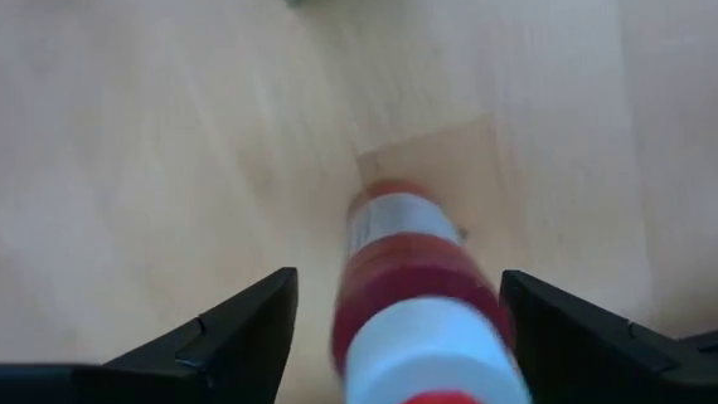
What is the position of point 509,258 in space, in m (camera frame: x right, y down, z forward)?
(0.057, 0.022, 0.154)

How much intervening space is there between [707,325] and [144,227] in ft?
0.73

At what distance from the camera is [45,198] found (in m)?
0.15

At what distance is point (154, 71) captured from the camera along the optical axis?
0.14 metres

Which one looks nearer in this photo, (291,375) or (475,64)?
(475,64)

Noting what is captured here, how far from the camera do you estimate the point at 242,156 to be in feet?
0.47

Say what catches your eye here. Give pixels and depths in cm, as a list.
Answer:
- red-capped bottle [422, 321]: 6.0 cm

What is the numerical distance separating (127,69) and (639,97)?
0.571 feet

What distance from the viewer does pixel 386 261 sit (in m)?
0.08

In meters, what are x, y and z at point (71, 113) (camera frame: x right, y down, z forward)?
(-0.100, -0.031, 0.141)

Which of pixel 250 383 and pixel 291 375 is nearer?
pixel 250 383

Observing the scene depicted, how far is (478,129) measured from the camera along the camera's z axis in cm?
14.2

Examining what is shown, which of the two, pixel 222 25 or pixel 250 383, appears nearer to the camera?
pixel 250 383

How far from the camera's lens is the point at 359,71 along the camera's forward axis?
138mm

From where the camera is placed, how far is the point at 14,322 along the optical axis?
162mm

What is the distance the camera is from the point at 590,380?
7.0 cm

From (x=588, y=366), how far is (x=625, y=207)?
0.332 ft

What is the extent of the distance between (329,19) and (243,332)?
10.5cm
